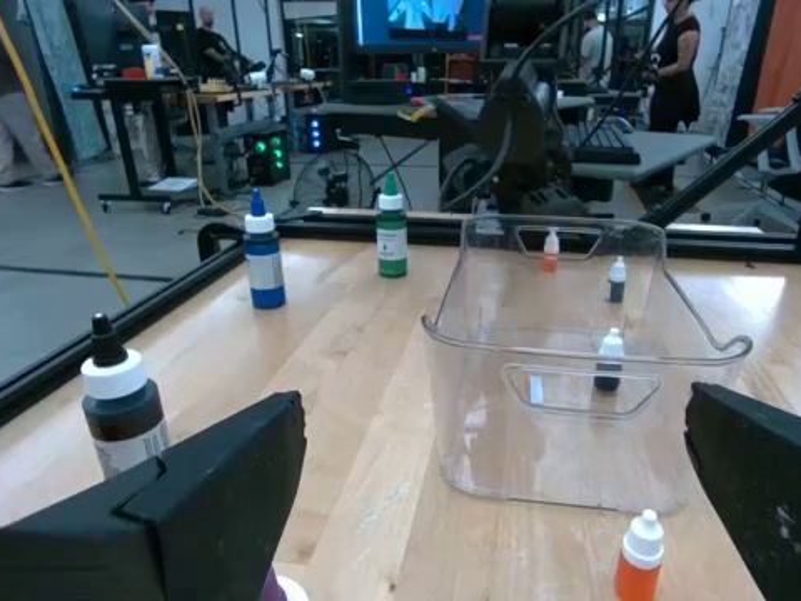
Q: After mirroring the image left-to-right, on which side of the gripper, left or right, would the orange bottle located at (643, 541) sit?
A: left
Q: In a horizontally flipped print of this photo, which half, left or right, should you tell a friend to check for the orange bottle located at (643, 541)?
A: left
Q: Is the container located at (546, 441) neither right of the centre nor in the exact middle of the photo?
A: no
Q: Would rotating the camera to the left push the container located at (546, 441) further from the centre of view?
A: yes
